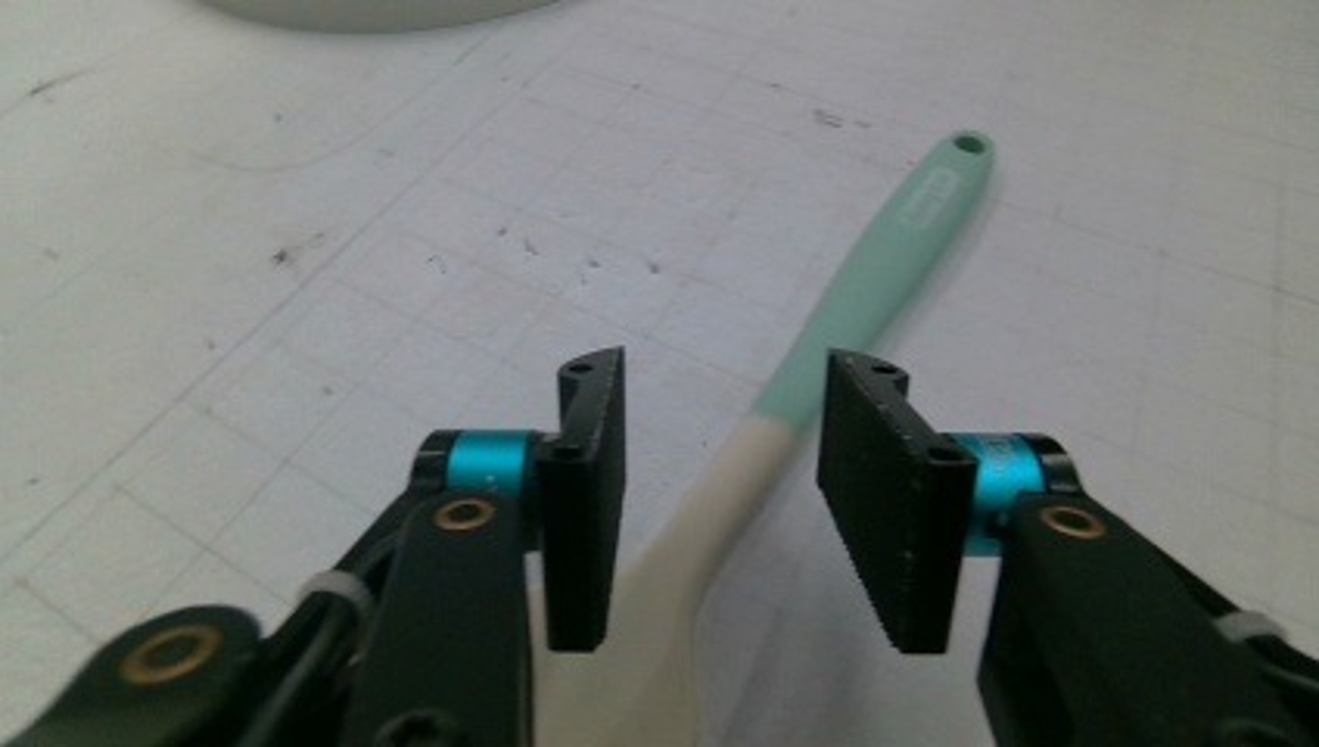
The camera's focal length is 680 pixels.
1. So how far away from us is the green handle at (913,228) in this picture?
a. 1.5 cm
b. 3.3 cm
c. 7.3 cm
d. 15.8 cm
d.
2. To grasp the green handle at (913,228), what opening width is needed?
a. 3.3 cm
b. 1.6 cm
b.
